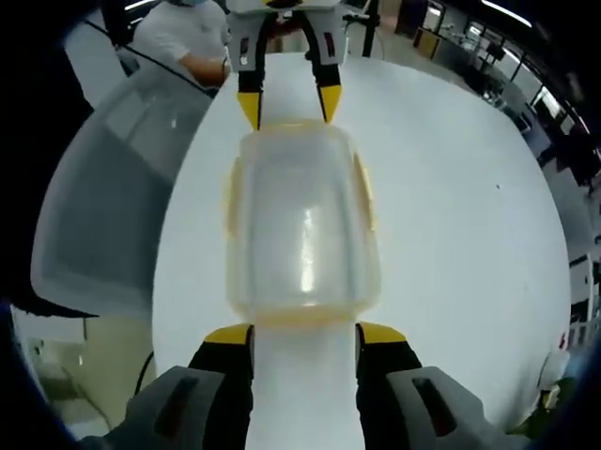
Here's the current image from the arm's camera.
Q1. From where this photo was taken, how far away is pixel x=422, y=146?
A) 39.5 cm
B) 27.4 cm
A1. B

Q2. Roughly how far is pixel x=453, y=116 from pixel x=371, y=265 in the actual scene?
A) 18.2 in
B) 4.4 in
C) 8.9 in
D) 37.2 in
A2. A

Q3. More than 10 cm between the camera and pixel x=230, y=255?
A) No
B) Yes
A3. B

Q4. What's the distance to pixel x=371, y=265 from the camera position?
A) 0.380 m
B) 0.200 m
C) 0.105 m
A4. B

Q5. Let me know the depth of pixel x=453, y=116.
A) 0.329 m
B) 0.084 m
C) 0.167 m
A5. A

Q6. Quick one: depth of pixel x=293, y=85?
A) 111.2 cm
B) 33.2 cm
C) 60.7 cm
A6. B

